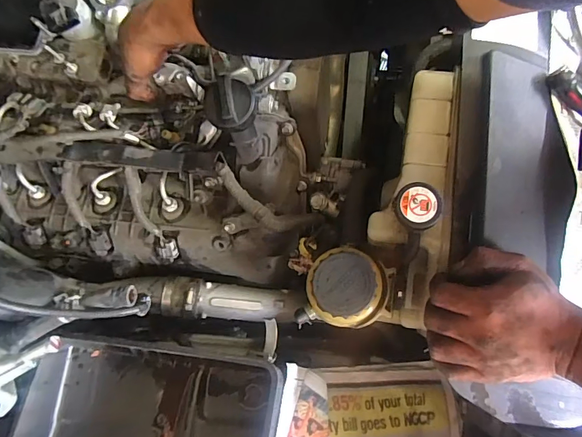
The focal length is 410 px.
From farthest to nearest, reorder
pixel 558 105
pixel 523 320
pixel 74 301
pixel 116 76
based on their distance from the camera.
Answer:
pixel 116 76
pixel 74 301
pixel 558 105
pixel 523 320

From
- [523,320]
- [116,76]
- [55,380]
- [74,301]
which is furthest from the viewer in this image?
[116,76]

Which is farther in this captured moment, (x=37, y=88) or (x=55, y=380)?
(x=37, y=88)

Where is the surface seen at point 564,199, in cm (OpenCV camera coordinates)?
(29.8, -2.0, 41.6)

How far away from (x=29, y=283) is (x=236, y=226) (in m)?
0.24

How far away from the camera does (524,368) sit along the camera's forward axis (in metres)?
0.35

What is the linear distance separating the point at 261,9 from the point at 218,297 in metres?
0.38

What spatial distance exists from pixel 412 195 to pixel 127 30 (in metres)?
0.38

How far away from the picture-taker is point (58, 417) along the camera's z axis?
58.6 cm

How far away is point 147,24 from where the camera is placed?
0.46 meters

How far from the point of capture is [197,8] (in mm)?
400

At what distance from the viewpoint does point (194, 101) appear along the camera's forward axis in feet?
2.01

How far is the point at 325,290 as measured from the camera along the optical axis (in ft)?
1.36

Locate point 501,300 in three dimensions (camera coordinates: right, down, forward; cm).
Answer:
(18.5, 7.2, 34.4)

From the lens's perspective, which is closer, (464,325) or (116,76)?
(464,325)

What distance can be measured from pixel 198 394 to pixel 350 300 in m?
0.30

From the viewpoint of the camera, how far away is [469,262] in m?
0.38

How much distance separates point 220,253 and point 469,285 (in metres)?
0.34

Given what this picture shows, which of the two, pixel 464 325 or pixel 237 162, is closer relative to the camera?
pixel 464 325

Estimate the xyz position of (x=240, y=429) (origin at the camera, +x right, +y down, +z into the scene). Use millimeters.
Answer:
(-65, 284, 575)

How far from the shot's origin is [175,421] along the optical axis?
22.91 inches

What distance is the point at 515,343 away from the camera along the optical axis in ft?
1.13

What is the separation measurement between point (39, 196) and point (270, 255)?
13.24 inches
